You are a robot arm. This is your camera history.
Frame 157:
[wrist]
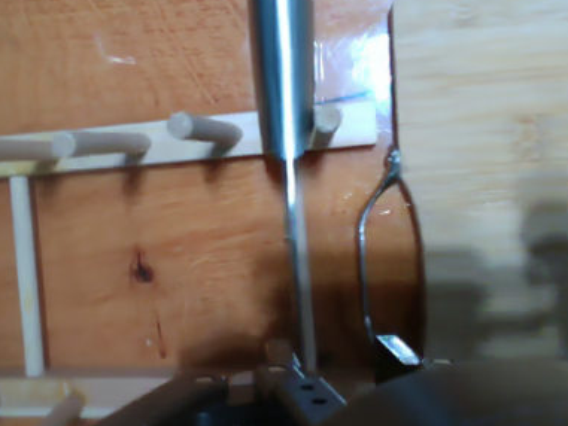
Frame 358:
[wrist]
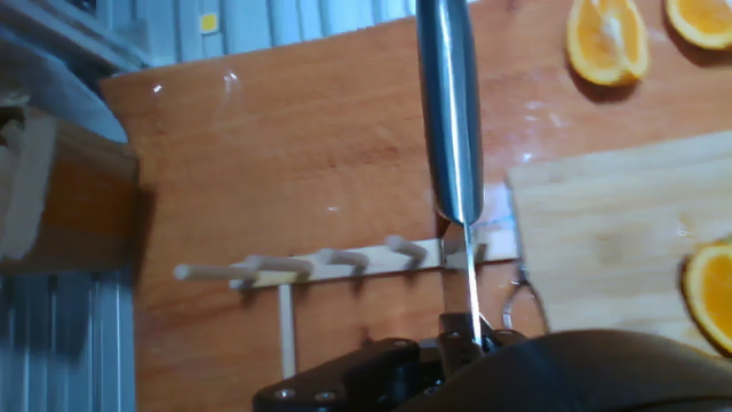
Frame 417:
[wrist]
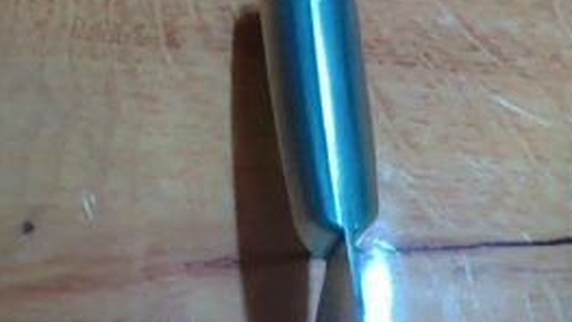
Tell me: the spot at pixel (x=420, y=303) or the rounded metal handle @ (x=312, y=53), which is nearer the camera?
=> The rounded metal handle @ (x=312, y=53)
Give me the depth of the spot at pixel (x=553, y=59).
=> Around 33.1 cm
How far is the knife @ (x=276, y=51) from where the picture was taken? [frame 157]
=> Around 21.5 cm
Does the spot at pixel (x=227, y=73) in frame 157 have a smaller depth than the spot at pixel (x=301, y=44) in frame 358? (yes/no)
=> Yes
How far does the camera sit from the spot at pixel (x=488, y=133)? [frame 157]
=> Around 29.4 cm
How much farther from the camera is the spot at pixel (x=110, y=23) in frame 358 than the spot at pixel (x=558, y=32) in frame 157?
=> 13.6 cm
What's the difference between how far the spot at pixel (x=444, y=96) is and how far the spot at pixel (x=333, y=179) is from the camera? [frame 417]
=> Around 10.1 cm
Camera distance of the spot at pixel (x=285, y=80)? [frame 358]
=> Around 39.1 cm
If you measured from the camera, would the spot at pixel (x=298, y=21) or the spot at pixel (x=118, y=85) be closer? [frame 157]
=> The spot at pixel (x=298, y=21)
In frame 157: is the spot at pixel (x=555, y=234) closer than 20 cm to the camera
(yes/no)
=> No
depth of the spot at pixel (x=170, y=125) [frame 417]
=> Around 32.3 cm
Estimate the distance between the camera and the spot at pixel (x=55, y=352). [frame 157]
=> Around 33.1 cm
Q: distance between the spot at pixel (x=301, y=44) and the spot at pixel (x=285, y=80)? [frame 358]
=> Around 3.1 cm
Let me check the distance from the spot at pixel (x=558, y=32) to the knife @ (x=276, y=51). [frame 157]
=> Around 13.8 cm
